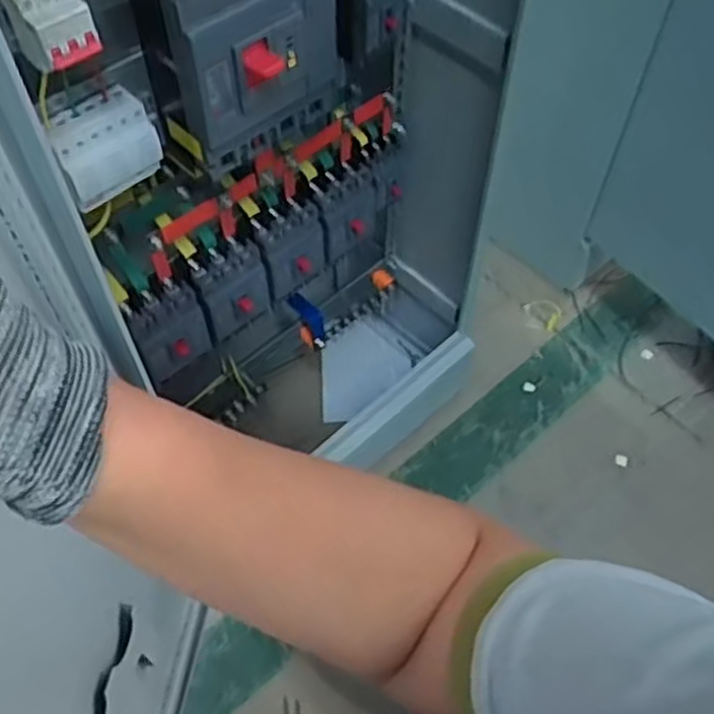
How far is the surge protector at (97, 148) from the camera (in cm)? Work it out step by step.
Edge pixels: (61, 168), (152, 122)
Physical span ~ 11.3 cm
Span in pixels = sqrt((152 - 61)**2 + (168 - 122)**2) = 102 px
Focal length ~ 760 px
Distance from the camera = focal length * physical span / span in pixels = 760 * 11.3 / 102 = 84.2 cm
